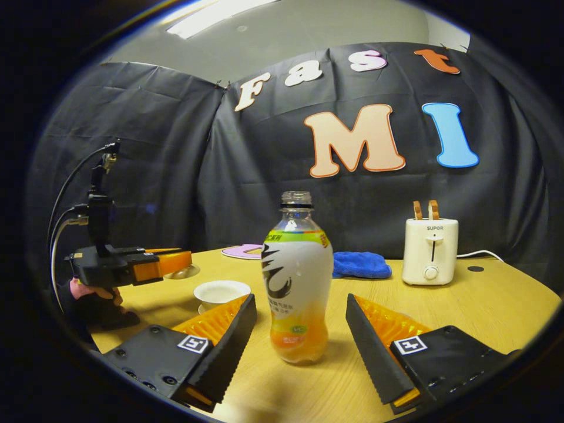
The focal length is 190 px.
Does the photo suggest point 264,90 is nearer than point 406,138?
No

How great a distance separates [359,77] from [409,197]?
0.750 m

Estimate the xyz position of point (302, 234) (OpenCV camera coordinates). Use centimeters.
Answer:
(1.7, 2.1, 15.1)

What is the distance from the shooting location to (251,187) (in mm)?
1087

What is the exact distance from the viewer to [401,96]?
58.8 centimetres

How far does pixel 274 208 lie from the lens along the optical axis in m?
1.014

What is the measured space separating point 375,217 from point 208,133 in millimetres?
1297

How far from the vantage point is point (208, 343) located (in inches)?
2.67

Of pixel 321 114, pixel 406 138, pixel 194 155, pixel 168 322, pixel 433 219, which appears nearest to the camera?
pixel 168 322

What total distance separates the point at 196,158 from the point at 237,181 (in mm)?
393

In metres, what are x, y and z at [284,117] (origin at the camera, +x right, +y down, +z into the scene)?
(-0.001, -0.590, 0.926)

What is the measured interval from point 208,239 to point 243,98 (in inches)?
46.43

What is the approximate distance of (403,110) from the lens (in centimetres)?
59.4

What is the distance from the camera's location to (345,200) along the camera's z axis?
0.784m

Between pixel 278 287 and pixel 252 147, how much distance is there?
1.087 meters

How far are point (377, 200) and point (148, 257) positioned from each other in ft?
2.540

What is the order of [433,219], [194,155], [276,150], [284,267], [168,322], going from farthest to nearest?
1. [194,155]
2. [276,150]
3. [433,219]
4. [168,322]
5. [284,267]

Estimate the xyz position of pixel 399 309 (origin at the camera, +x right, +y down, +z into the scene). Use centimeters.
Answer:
(21.4, 20.9, 25.7)

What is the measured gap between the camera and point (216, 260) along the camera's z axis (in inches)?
28.44

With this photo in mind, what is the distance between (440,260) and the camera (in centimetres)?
30.0

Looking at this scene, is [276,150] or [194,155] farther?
[194,155]

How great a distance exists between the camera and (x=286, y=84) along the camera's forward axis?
93.7cm

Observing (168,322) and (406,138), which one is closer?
(168,322)
